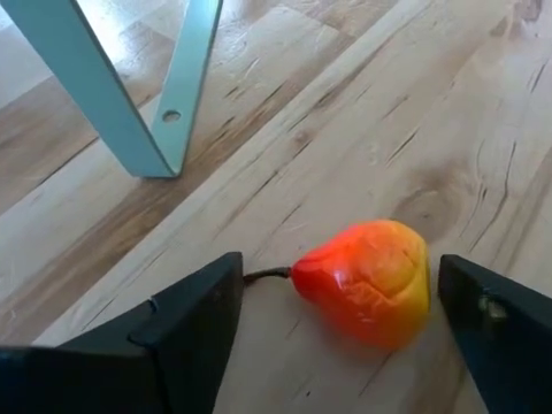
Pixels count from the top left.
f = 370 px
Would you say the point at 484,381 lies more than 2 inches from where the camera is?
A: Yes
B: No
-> A
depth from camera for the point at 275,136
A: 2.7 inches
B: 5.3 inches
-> B
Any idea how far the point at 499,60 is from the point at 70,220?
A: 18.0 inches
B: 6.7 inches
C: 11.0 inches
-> B
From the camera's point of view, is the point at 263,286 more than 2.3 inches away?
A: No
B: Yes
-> B
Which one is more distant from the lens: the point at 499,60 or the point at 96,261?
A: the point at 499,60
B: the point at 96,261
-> A
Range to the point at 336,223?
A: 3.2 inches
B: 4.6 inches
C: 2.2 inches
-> B
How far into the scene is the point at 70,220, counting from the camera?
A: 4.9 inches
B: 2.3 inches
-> A
